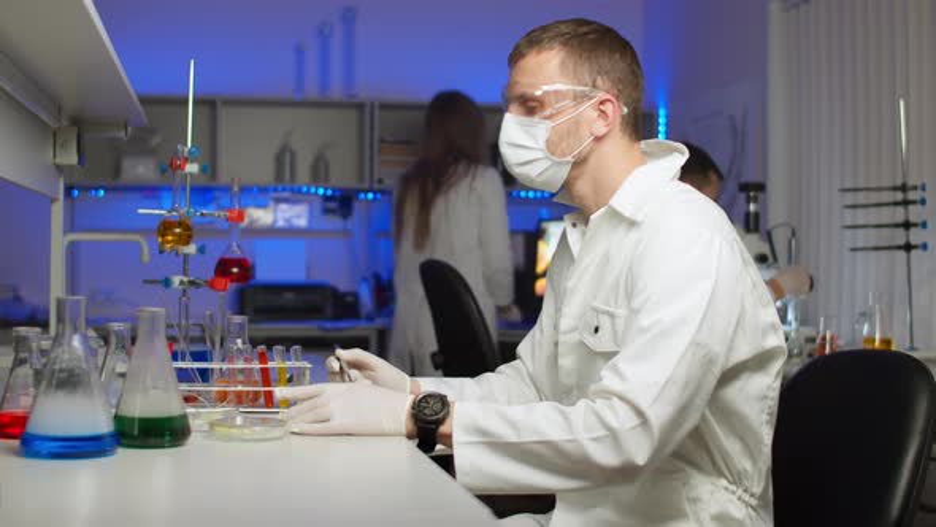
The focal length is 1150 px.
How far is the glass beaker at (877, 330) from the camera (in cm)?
337.1
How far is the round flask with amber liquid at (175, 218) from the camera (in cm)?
208.2
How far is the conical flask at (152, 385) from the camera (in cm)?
132.0
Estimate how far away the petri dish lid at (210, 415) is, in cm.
156.0
